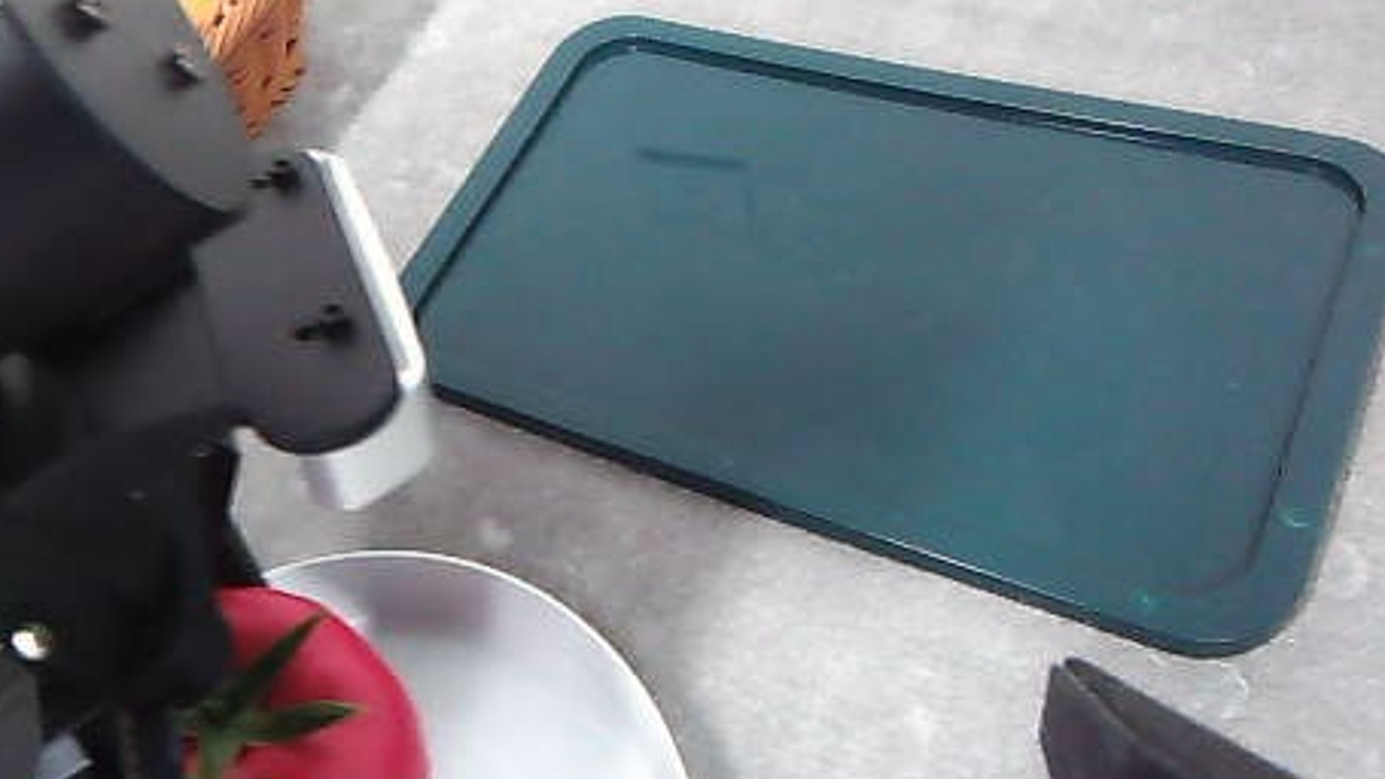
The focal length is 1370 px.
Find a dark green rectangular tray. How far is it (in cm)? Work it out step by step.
Location: (926, 305)
Endpoints: (483, 157), (1358, 426)
Size in the image = √((1358 - 483)² + (426 - 157)²) = 915 px
Actual size ≈ 26.7 cm
Depth = focal length × actual size / size in the image = 1370 × 26.7 / 915 = 40.0 cm
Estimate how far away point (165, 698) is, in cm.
23.4
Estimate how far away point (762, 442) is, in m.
0.377
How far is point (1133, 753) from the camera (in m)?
0.105
